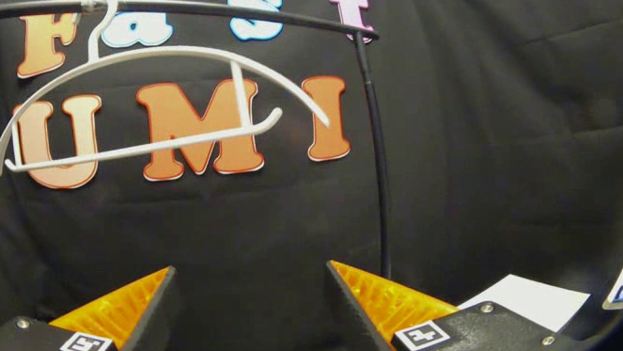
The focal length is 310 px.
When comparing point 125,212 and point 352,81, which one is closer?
point 125,212

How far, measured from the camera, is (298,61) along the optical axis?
950 millimetres

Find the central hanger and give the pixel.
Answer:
[156, 103]

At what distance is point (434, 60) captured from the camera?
1197 mm

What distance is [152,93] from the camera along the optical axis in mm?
773

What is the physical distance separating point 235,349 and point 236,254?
466mm

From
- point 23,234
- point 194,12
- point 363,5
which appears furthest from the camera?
point 363,5

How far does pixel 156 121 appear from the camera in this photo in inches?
30.98

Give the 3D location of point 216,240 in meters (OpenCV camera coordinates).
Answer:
(-0.283, 0.237, 0.886)

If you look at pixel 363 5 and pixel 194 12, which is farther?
pixel 363 5

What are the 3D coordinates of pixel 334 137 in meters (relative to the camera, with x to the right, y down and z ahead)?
(0.082, -0.142, 1.012)

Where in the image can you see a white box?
[530, 301]

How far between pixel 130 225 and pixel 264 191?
0.439m

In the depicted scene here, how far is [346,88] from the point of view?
1023 millimetres

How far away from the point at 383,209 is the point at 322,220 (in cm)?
56.0

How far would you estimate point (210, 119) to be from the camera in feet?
2.780

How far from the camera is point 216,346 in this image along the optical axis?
2.980ft

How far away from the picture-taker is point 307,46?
96.2cm

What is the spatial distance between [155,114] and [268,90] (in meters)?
0.367
